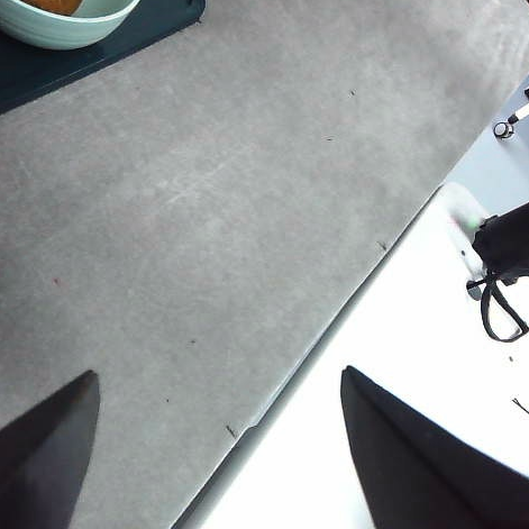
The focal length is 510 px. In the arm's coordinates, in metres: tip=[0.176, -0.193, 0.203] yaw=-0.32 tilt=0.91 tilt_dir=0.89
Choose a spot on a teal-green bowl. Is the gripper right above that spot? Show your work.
Teal-green bowl: at (12, 11)
Spot straight below the gripper: (80, 458)
Gap right in the image ~ -0.079 m
Gap up in the image ~ 0.232 m
Image right, in the arm's axes = (cos(yaw), sin(yaw)) = (cos(-0.32), sin(-0.32)) = (0.949, -0.315)
Image up, in the arm's axes = (-sin(yaw), cos(yaw)) = (0.315, 0.949)
Move = gap right * image right + gap up * image up = -0.079 * (0.949, -0.315) + 0.232 * (0.315, 0.949) = (-0.002, 0.245) m
Target = tip + move = (0.176, -0.193) + (-0.002, 0.245) = (0.174, 0.052) m
Length of the move = sqrt((-0.002)**2 + 0.245**2) = 0.245 m
Lined up (within 0.02 m)? 0.245 >= 0.02, so no
